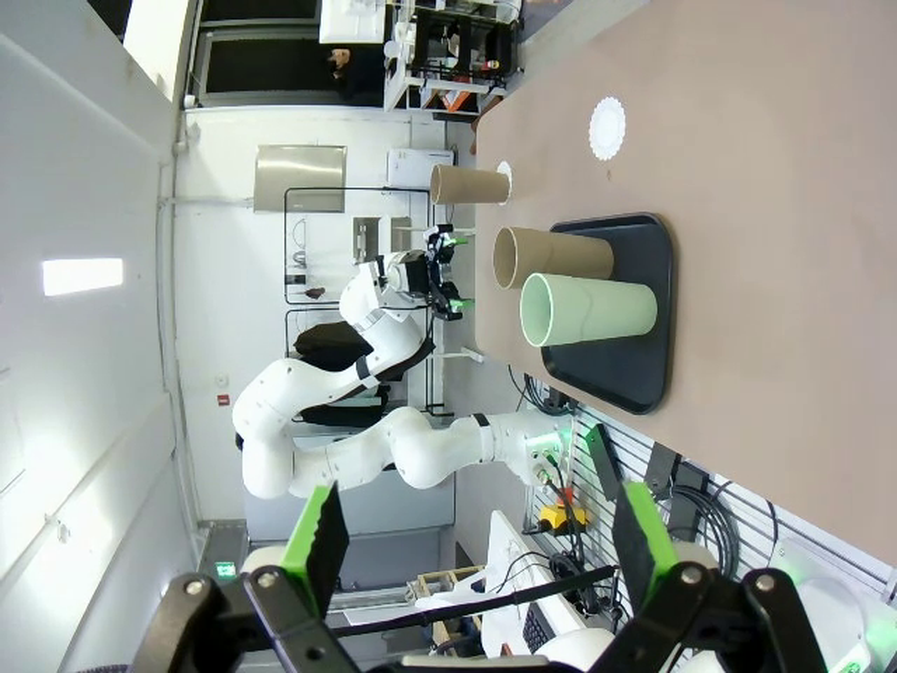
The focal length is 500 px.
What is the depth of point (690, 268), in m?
0.540
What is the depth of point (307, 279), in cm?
422.6
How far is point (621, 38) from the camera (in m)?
0.604
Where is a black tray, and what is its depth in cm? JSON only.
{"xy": [624, 370], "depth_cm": 67.8}
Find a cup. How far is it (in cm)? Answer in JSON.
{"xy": [565, 309], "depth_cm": 55.0}
